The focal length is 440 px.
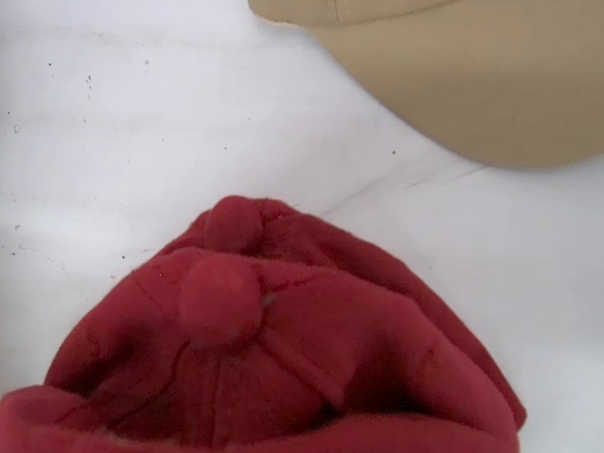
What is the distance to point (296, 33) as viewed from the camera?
21.9 cm

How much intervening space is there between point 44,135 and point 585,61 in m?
0.245

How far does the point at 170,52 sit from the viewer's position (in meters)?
0.224

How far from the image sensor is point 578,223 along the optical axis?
195 mm

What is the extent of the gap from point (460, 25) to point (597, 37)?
0.048 metres

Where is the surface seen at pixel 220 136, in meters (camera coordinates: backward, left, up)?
(-0.213, 0.041, 0.040)

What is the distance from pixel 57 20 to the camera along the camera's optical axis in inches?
9.23

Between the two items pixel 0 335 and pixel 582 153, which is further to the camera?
pixel 0 335

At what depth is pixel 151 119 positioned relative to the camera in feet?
0.717

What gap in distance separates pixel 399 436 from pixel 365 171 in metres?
0.133

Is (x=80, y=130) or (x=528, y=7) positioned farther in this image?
(x=80, y=130)

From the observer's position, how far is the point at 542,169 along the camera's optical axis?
0.200 meters

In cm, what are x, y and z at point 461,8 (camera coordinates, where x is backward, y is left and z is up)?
(-19.4, -6.0, 7.9)

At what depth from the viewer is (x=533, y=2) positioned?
0.624 ft

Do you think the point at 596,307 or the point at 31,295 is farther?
the point at 31,295

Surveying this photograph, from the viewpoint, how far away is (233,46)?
0.221 m

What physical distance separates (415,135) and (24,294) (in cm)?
20.7

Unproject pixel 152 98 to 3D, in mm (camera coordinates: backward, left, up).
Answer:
(-220, 77, 59)

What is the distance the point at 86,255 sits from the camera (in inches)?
8.31

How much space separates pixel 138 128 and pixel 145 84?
0.84 inches

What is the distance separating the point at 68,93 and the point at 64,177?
0.042 metres
